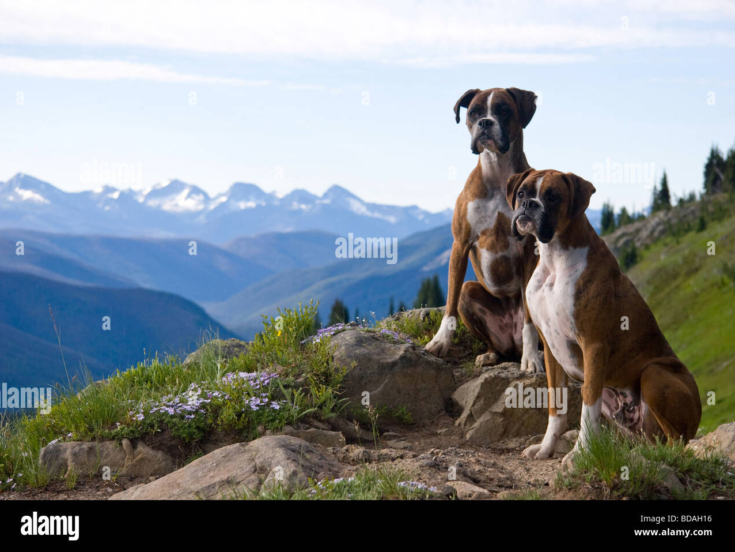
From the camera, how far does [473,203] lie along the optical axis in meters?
8.73

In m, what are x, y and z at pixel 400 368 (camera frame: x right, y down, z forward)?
(0.42, 1.16, 9.14)

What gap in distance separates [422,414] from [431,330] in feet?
5.77

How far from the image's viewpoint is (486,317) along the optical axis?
30.8 ft

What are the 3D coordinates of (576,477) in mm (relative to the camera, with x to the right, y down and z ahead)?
(1780, 1714, 6151)

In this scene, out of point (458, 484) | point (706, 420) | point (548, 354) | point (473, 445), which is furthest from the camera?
point (706, 420)

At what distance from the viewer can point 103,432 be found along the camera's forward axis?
805cm

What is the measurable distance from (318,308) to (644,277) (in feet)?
249

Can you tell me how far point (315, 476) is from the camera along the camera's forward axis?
20.3ft

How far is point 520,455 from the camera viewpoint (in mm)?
8026

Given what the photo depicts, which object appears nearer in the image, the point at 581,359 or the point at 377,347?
the point at 581,359

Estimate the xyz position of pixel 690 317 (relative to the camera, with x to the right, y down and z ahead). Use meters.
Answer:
(29.12, 3.73, 65.17)

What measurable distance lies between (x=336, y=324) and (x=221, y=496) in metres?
4.73

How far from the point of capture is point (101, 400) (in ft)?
27.7

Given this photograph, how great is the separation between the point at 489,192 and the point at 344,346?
2673 millimetres

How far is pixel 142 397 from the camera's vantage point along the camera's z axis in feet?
28.3

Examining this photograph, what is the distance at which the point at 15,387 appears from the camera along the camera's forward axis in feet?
30.5

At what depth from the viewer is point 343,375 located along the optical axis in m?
8.84

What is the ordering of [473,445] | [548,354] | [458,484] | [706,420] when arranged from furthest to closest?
[706,420]
[473,445]
[548,354]
[458,484]

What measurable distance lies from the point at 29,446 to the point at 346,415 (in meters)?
3.64

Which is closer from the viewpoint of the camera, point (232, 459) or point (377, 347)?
point (232, 459)

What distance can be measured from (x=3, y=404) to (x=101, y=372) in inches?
54.0

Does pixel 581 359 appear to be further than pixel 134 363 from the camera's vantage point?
No
